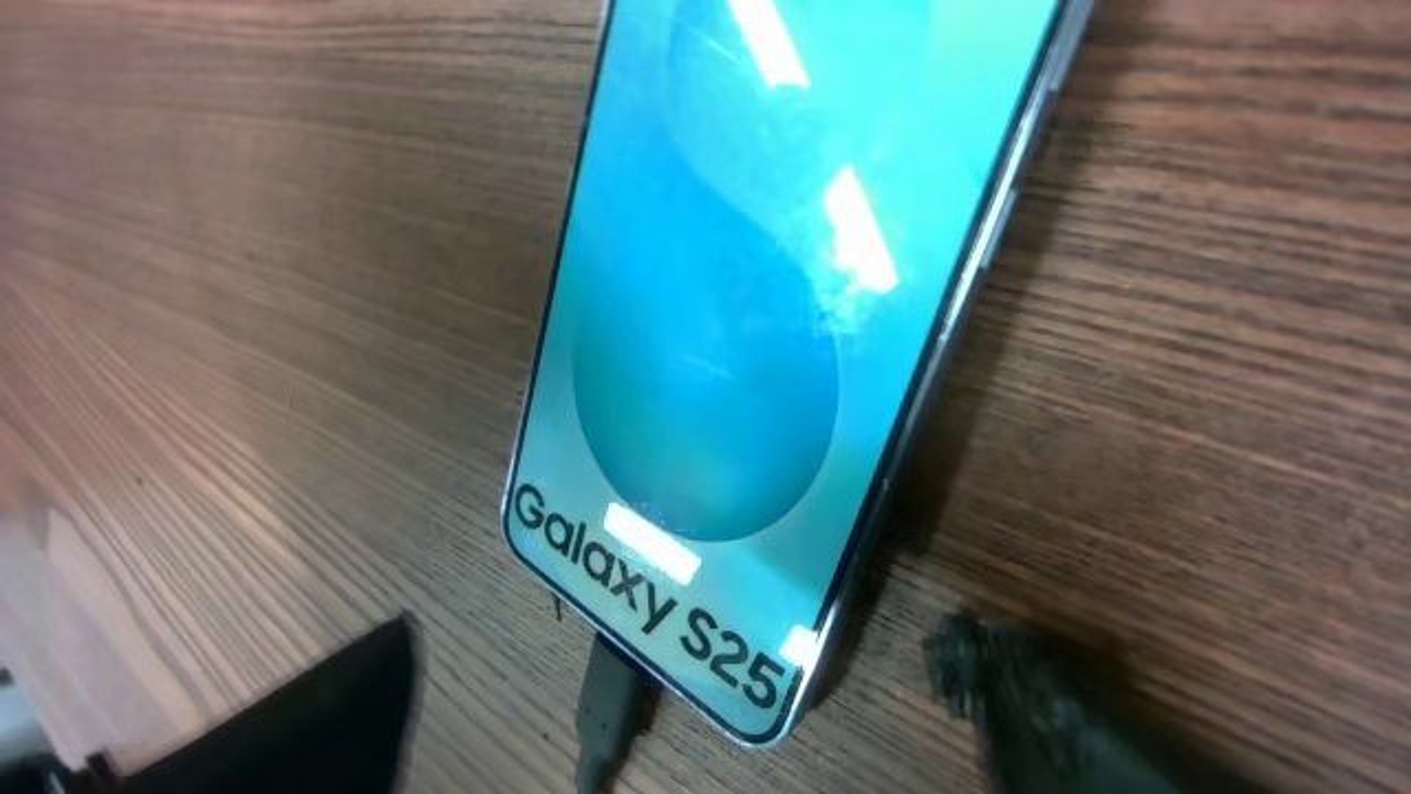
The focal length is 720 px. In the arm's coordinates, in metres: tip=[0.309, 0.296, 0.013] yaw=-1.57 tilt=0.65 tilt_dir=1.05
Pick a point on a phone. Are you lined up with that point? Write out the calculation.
Phone: at (810, 135)
Where the gripper would land if it went straight down: (759, 613)
Error right in the picture: about 0.007 m
Error up in the picture: about 0.069 m
Picture right, in the arm's axes = (cos(yaw), sin(yaw)) = (cos(-1.57), sin(-1.57)) = (0.001, -1.000)
Picture up, in the arm's axes = (-sin(yaw), cos(yaw)) = (1.000, 0.001)
Move = error right * picture right + error up * picture up = 0.007 * (0.001, -1.000) + 0.069 * (1.000, 0.001) = (0.069, -0.007) m
New position = tip + move = (0.309, 0.296) + (0.069, -0.007) = (0.378, 0.289) m
Distance to move = sqrt(0.069^2 + (-0.007)^2) = 0.069 m
Lined up (within 0.02 m)? 0.069 >= 0.02, so no
